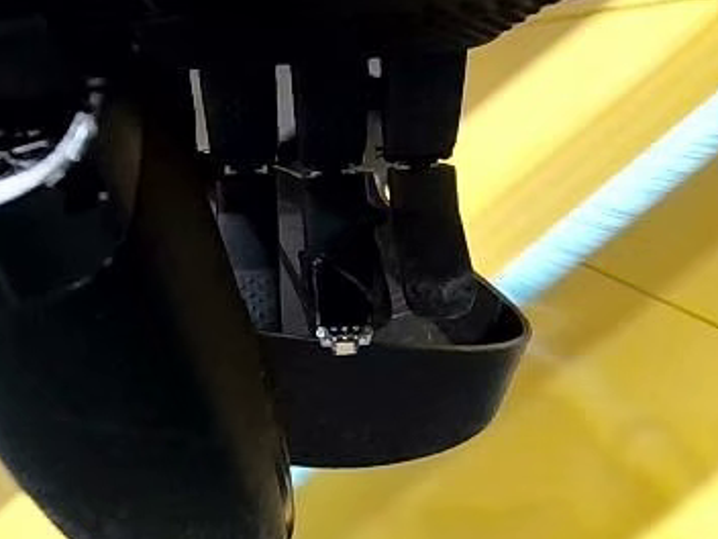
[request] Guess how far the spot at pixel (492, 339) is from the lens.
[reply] Looks like 13.7 centimetres.
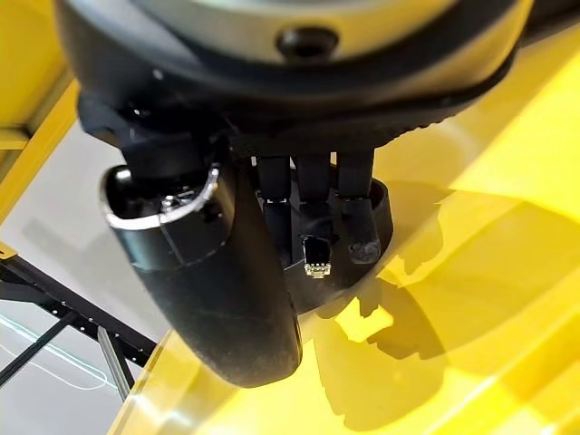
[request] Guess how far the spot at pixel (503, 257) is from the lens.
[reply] Looks like 10.8 centimetres.
